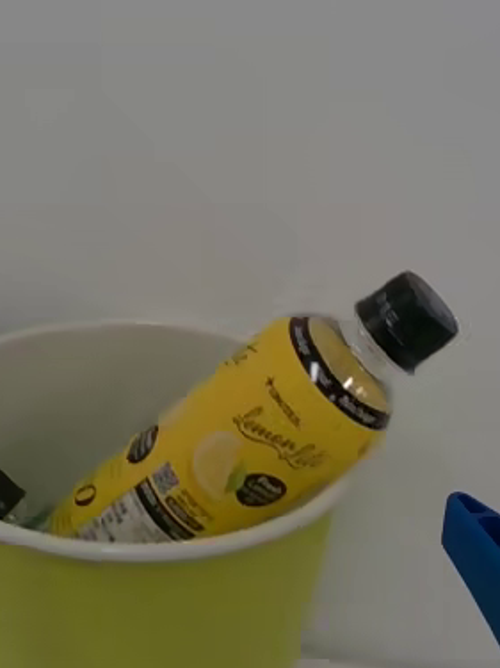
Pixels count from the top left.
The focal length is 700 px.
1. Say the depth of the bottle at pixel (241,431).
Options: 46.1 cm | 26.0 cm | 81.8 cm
26.0 cm
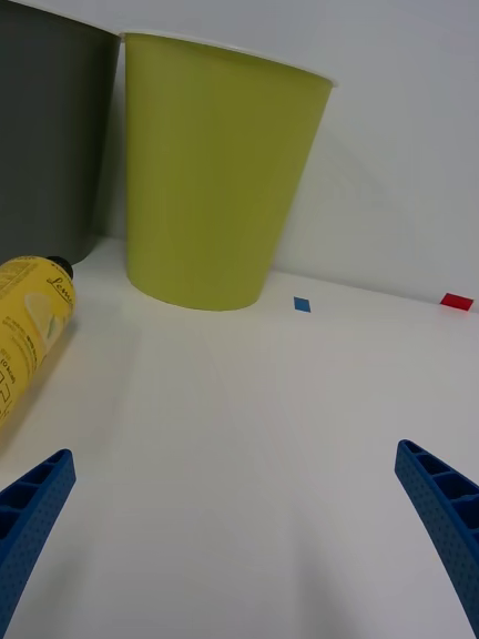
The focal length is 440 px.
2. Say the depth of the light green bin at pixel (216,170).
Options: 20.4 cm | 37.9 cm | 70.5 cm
37.9 cm
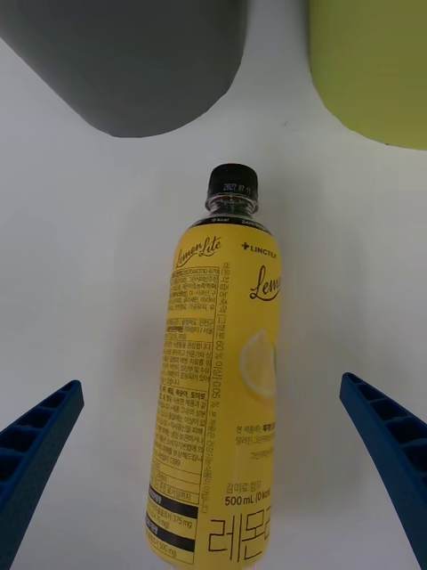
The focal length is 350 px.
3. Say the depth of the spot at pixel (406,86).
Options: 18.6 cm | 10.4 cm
18.6 cm
